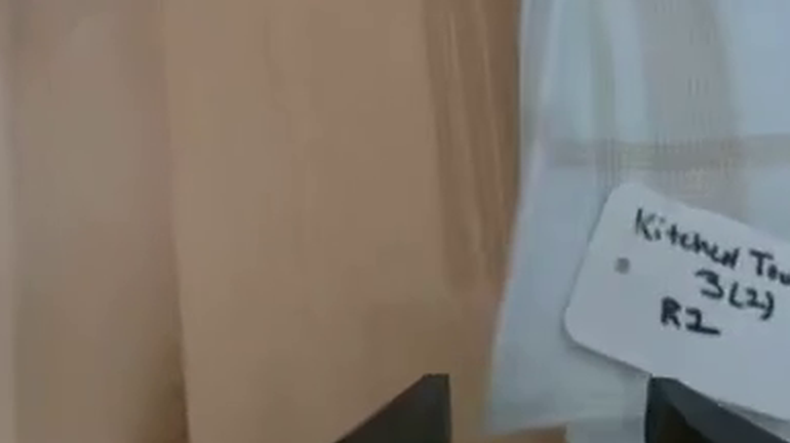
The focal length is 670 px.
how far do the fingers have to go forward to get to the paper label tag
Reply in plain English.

Along the gripper's pointing direction, the paper label tag lies ahead of the fingertips by 2.5cm.

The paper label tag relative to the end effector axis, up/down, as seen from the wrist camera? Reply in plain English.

In the tool frame, the paper label tag's up/down displacement from the approach line is 0.6cm up.

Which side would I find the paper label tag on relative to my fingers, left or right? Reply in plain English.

In this image, the paper label tag sits on the gripper's right.

